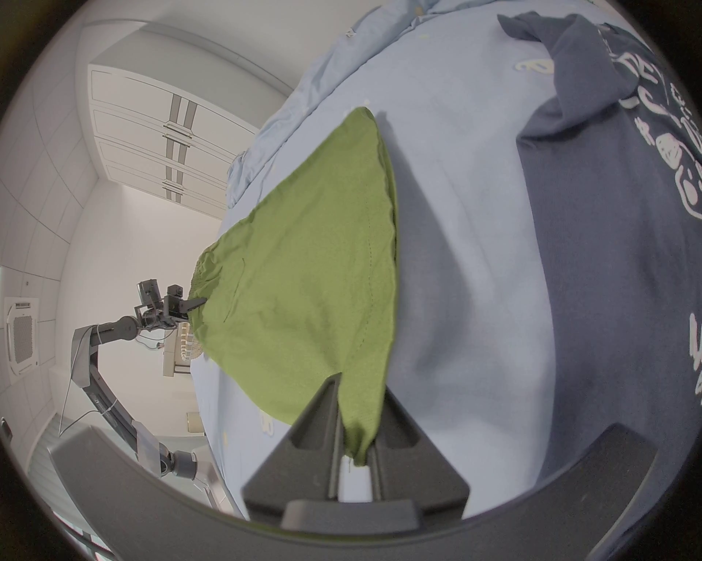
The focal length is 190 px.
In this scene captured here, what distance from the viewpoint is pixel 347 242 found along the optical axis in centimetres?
13.8

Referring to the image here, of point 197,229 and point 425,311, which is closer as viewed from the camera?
point 425,311

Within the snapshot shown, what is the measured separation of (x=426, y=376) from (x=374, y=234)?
0.277 feet

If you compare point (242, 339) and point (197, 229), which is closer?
point (242, 339)

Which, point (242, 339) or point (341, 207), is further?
point (242, 339)

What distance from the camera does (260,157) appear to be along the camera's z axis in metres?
0.564

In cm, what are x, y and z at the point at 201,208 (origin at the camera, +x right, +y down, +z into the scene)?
(-172.2, -83.6, 175.1)

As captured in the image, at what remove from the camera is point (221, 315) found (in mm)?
284

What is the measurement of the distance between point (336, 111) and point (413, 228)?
29.9 centimetres

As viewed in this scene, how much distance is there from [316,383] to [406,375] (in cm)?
6.3

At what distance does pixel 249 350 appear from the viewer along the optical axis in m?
0.183

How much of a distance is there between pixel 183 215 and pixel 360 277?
9.611 ft

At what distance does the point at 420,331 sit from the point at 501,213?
0.233 ft

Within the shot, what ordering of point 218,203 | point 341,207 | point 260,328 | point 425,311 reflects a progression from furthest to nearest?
point 218,203 > point 260,328 > point 341,207 > point 425,311

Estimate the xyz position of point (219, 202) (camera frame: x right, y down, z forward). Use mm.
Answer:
(-1396, -831, 1684)

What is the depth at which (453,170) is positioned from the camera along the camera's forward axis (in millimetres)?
96

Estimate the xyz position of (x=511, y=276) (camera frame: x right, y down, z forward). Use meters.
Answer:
(0.069, -0.002, 0.066)

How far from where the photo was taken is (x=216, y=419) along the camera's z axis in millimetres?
317

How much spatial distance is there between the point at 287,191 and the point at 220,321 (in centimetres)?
23.9

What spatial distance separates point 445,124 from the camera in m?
0.105

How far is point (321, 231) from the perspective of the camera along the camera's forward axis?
16.5 cm

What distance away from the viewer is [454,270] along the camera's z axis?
0.281 ft

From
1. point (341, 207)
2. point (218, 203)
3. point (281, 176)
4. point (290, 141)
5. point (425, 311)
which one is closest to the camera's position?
point (425, 311)
